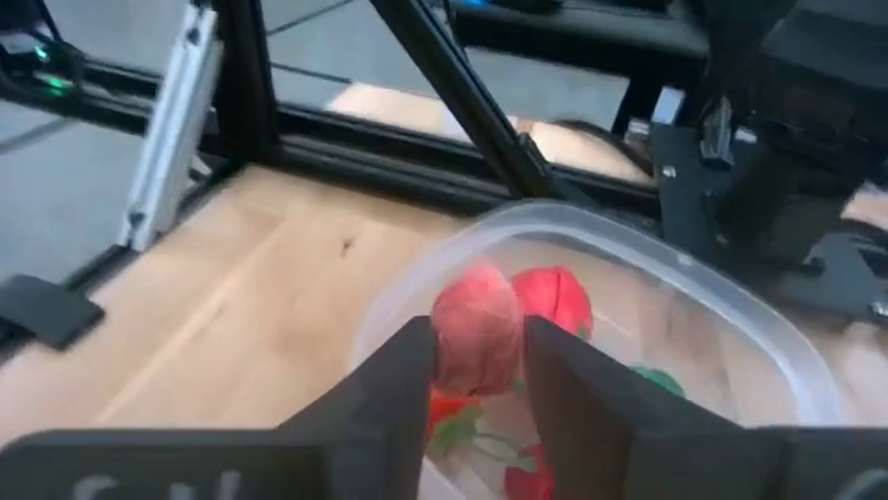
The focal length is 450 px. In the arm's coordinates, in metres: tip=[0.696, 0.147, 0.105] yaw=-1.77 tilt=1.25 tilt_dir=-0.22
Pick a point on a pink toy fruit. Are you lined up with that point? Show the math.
Pink toy fruit: at (477, 318)
Where the gripper would land if it went straight down: (483, 330)
Offset right in the image ≈ -0.003 m
Offset up in the image ≈ -0.003 m
Image right, in the arm's axes = (cos(yaw), sin(yaw)) = (cos(-1.77), sin(-1.77)) = (-0.198, -0.980)
Image up, in the arm's axes = (-sin(yaw), cos(yaw)) = (0.980, -0.198)
Move = offset right × image right + offset up × image up = -0.003 × (-0.198, -0.980) + (-0.003) × (0.980, -0.198) = (-0.002, 0.004) m
Goal = tip + move = (0.696, 0.147) + (-0.002, 0.004) = (0.694, 0.151) m
Length of the move = √((-0.002)² + 0.004²) = 0.004 m
Lined up (within 0.02 m)? 0.004 < 0.02, so yes
